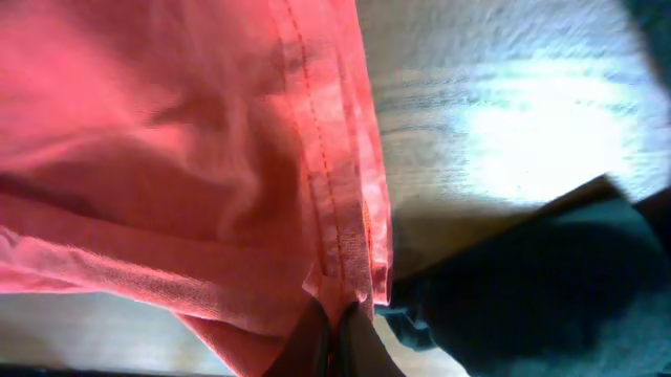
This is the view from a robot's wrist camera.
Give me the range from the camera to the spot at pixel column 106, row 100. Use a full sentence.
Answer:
Seen from the camera, the spot at pixel column 106, row 100 lies at a depth of 13.8 cm.
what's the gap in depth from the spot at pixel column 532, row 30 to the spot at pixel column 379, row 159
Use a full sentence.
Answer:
With the spot at pixel column 532, row 30 set to zero depth, the spot at pixel column 379, row 159 sits at 4.0 cm.
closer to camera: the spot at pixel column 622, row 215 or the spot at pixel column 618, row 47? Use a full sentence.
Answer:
Between the spot at pixel column 618, row 47 and the spot at pixel column 622, row 215, the nearer to the camera turns out to be the spot at pixel column 618, row 47.
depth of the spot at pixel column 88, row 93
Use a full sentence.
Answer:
The spot at pixel column 88, row 93 lies at roughly 13.7 cm from the camera.
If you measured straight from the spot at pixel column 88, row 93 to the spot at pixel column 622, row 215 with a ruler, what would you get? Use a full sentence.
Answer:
As the crow flies, the spot at pixel column 88, row 93 to the spot at pixel column 622, row 215 is 22.4 cm.
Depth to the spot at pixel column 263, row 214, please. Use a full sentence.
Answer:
The spot at pixel column 263, row 214 is at a depth of 16.1 cm.
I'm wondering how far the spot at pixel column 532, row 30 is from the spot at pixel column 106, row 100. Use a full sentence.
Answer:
The 3D distance between the spot at pixel column 106, row 100 and the spot at pixel column 532, row 30 comes to 15.7 cm.
